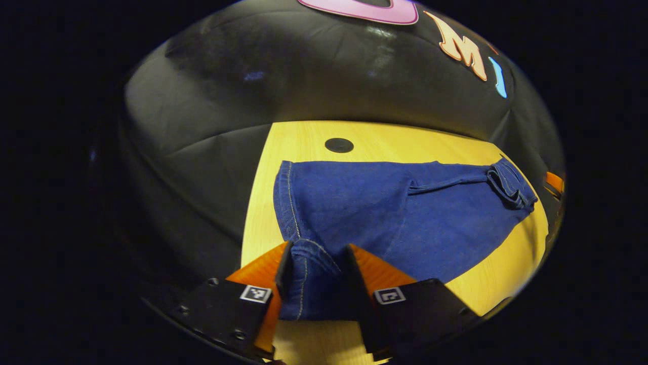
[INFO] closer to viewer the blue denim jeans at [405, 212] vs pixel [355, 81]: the blue denim jeans at [405, 212]
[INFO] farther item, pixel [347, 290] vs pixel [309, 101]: pixel [309, 101]
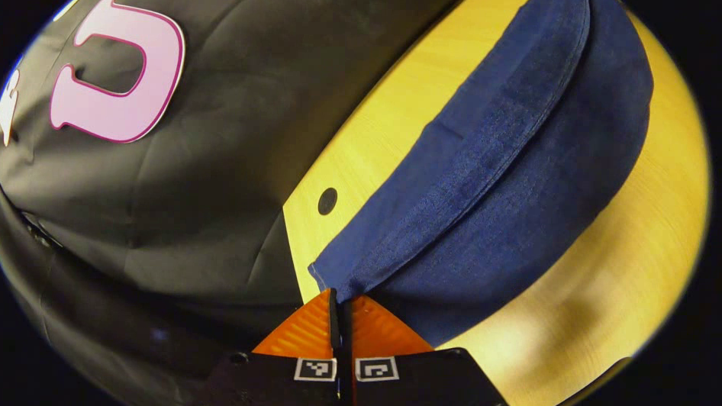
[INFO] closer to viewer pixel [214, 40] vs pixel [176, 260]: pixel [214, 40]
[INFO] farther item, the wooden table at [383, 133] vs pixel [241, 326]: pixel [241, 326]
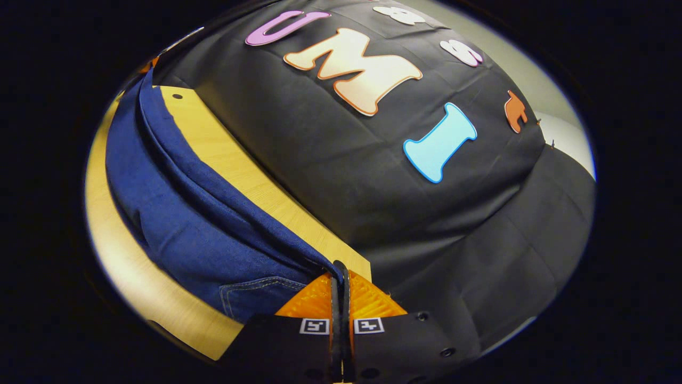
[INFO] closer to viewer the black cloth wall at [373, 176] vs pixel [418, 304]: the black cloth wall at [373, 176]
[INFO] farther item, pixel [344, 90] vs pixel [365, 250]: pixel [365, 250]
